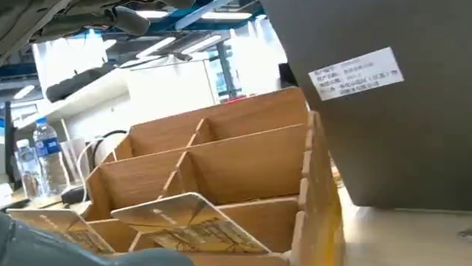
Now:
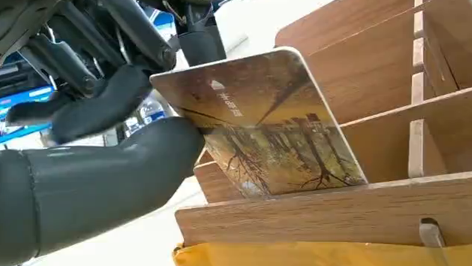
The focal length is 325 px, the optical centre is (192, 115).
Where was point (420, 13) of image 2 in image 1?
[185, 153]
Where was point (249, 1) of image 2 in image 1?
[137, 72]
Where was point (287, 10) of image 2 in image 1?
[168, 82]
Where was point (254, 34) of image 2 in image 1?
[138, 98]
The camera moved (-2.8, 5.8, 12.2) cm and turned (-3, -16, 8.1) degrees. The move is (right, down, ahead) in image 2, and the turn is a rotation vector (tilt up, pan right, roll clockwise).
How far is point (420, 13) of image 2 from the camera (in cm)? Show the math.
In image 1: (185, 153)
Lens distortion: small
Corrected for the turn = (185, 153) rotated by (3, 16, -8.1) degrees = (282, 131)
Shift in x = 282 - 420 = -138 px
Pixels from centre = 282 - 192 = 90 px
Depth = (focal length * move right - pixels from centre * move ahead) / shift = (325 * (-2.8) - 90 * 12.2) / (-138) = (-910 - 1098) / (-138) = -2008 / (-138) = 14.6 cm
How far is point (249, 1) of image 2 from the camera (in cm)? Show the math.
In image 1: (137, 72)
Lens distortion: small
Corrected for the turn = (137, 72) rotated by (3, 16, -8.1) degrees = (221, 57)
Shift in y = 57 - 1 = 56 px
Pixels from centre = 57 - 115 = -58 px
Depth = (focal length * move down - pixels from centre * move ahead) / shift = (325 * 5.8 - (-58) * 12.2) / 56 = (1885 - (-707.6)) / 56 = 2592.6 / 56 = 46.3 cm
